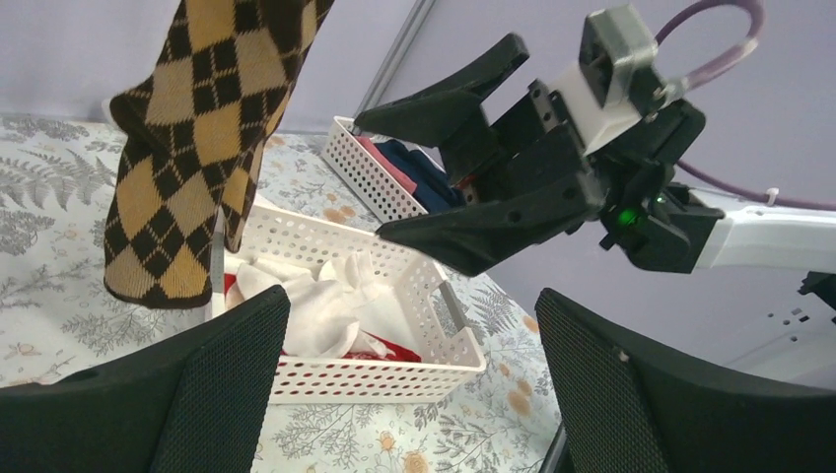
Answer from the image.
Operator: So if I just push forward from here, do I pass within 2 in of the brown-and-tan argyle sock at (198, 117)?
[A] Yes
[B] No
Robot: B
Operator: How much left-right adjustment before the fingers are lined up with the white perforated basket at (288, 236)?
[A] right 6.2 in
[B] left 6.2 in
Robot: B
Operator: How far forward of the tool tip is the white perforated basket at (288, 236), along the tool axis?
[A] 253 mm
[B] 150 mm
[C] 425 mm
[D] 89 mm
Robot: A
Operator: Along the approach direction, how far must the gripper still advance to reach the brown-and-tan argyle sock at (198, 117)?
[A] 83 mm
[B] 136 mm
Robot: B
